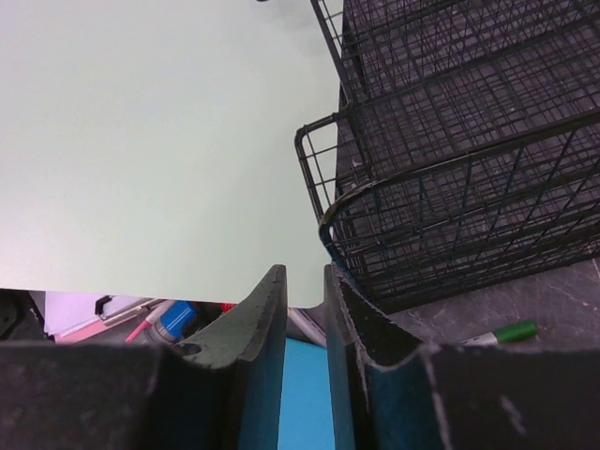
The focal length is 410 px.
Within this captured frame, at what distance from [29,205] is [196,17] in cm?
15.3

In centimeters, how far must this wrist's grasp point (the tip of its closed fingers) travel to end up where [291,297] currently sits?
5.9

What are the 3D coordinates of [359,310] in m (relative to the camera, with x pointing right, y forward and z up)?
(0.014, 0.098, -0.021)

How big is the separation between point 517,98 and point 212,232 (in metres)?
0.324

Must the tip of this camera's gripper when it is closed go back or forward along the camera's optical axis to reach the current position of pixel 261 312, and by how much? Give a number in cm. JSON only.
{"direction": "back", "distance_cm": 5.3}

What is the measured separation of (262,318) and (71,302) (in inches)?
15.67

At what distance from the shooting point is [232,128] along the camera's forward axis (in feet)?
0.778

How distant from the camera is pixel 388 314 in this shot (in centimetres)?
34.7

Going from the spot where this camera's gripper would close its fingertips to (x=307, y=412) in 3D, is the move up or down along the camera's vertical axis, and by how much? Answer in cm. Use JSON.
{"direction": "down", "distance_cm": 12.7}

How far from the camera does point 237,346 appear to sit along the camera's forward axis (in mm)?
76

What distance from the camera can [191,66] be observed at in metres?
0.252

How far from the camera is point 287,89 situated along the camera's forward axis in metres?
0.244

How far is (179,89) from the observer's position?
0.809 ft

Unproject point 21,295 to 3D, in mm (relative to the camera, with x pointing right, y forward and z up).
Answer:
(-320, 468, -81)

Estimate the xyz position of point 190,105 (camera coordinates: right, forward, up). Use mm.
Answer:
(-65, 243, 71)

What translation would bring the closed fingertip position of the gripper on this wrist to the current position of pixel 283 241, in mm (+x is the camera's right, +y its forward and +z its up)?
(-10, 63, 9)

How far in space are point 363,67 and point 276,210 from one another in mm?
288

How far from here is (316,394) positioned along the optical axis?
12.25 inches

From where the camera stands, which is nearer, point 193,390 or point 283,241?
point 193,390

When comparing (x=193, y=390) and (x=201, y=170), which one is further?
(x=201, y=170)

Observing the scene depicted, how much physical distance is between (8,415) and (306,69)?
0.799ft

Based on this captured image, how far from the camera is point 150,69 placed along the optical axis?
25.2 centimetres

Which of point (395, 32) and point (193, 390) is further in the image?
point (395, 32)

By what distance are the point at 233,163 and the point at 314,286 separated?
0.272 ft

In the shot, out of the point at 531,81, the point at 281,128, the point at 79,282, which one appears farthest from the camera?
the point at 531,81

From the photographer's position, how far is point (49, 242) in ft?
0.705

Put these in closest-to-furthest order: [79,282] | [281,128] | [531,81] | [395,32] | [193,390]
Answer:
1. [193,390]
2. [79,282]
3. [281,128]
4. [531,81]
5. [395,32]
